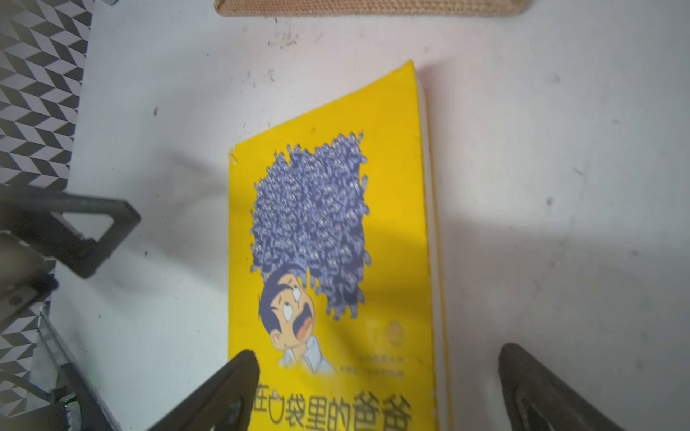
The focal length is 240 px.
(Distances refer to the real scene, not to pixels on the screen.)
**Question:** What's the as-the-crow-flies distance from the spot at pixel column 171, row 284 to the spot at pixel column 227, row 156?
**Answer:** 127 millimetres

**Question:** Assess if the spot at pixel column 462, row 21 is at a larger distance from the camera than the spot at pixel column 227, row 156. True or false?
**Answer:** false

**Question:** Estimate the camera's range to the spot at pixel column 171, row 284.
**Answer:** 224 millimetres

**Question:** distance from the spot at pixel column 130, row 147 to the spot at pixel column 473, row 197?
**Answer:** 399 millimetres

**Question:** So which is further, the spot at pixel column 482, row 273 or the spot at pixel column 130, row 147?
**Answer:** the spot at pixel column 130, row 147

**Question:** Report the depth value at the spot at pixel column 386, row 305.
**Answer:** 102 millimetres

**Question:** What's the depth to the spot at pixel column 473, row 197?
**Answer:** 107 millimetres

